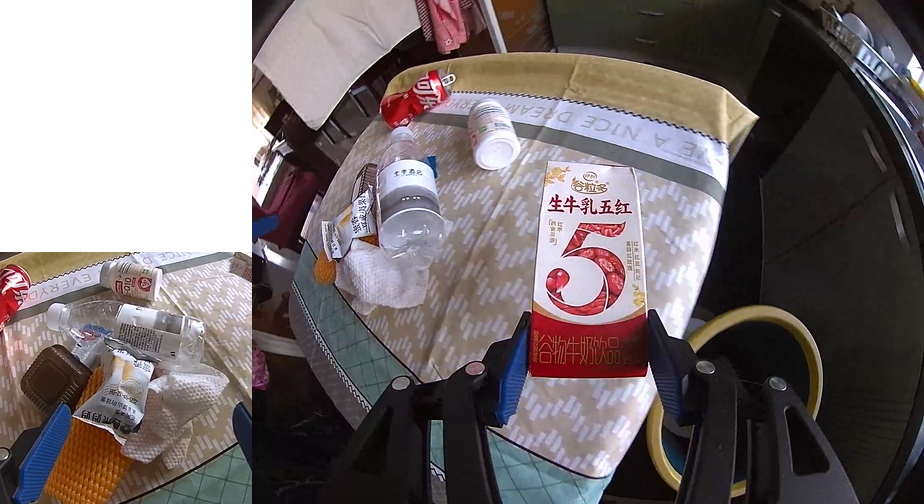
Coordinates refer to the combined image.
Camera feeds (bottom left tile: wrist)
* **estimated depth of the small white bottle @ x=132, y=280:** 313 mm
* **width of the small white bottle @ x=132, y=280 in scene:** 46 mm
